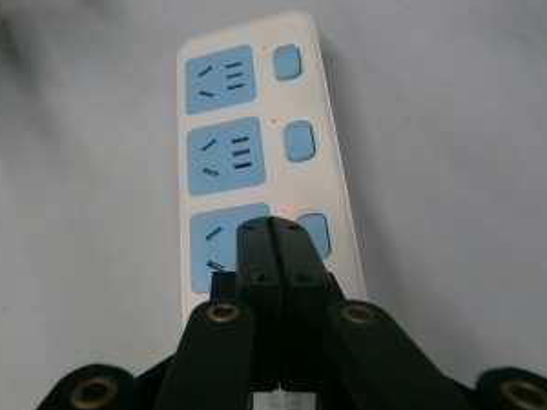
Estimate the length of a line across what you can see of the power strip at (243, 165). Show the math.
Physical size ≈ 6.9 cm
Edge pixels: (178, 174), (337, 153)
Apparent size = sqrt((337 - 178)^2 + (174 - 153)^2) = 160 px
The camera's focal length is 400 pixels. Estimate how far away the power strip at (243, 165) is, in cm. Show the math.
Distance = focal length * physical size / apparent size = 400 * 6.9 / 160 = 17.2 cm
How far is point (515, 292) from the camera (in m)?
0.153
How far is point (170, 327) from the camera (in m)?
0.187
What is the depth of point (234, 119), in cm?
17.9
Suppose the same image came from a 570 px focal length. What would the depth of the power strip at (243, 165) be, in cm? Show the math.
Distance = focal length * physical size / apparent size = 570 * 6.9 / 160 = 24.6 cm
